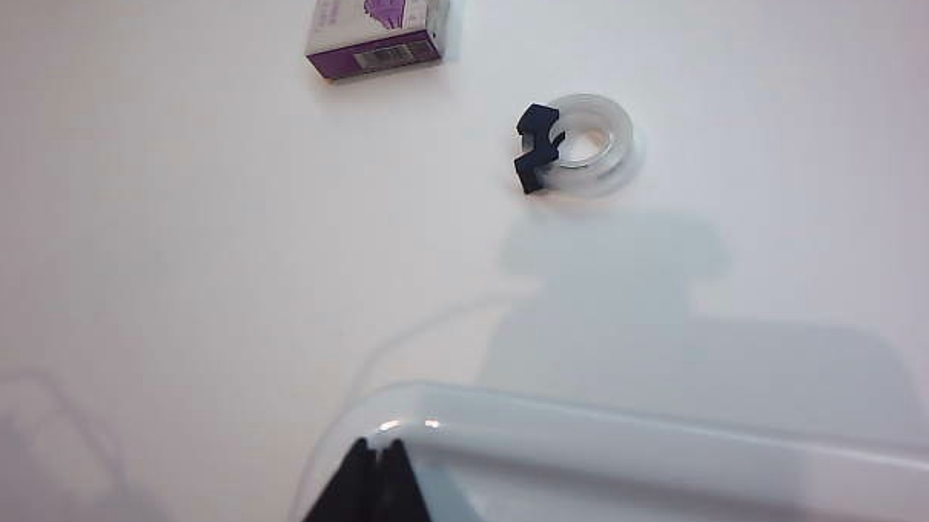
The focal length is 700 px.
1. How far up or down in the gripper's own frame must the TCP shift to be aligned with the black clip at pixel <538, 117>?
The gripper should go 5.3cm down.
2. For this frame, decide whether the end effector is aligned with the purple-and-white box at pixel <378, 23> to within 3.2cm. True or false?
false
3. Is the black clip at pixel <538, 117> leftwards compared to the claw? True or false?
false
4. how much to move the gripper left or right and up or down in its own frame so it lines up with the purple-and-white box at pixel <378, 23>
You'd move 3.5cm left and 3.6cm down.
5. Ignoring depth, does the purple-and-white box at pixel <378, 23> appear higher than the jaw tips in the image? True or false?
True.
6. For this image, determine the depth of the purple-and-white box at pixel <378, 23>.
It's roughly 38.2cm from the lens.
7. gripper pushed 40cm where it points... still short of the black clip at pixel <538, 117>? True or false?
false
